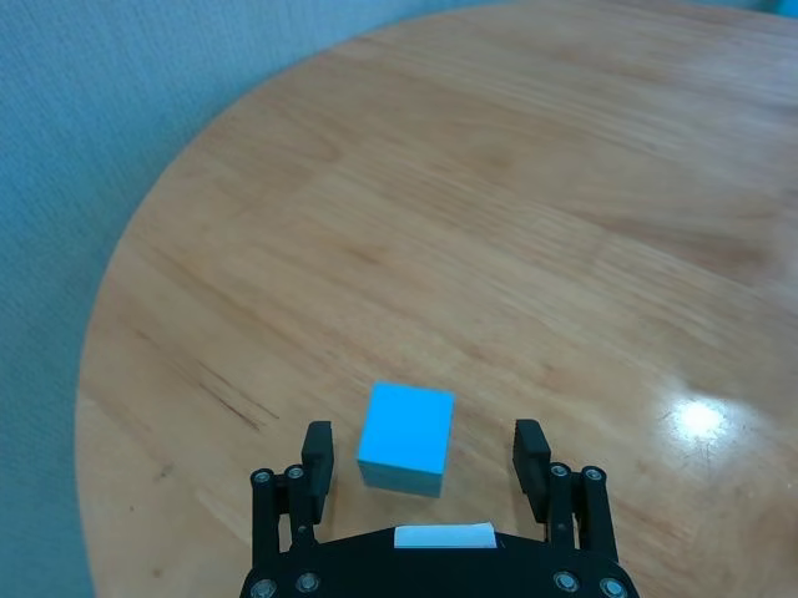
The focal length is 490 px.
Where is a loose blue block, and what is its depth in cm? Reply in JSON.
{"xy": [408, 436], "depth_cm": 16.9}
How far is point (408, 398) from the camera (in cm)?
17.8
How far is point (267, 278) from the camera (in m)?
0.26
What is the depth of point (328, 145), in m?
0.32
